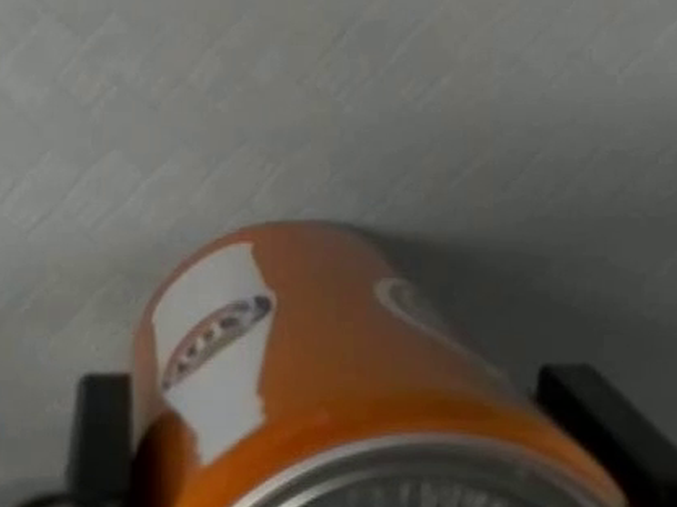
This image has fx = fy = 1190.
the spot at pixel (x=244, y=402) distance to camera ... 135mm
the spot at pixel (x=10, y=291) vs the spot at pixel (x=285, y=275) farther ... the spot at pixel (x=10, y=291)
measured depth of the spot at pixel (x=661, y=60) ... 224mm
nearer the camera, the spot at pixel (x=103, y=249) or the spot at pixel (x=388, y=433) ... the spot at pixel (x=388, y=433)
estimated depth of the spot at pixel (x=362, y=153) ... 218mm
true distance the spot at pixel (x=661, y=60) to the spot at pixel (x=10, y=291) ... 123mm
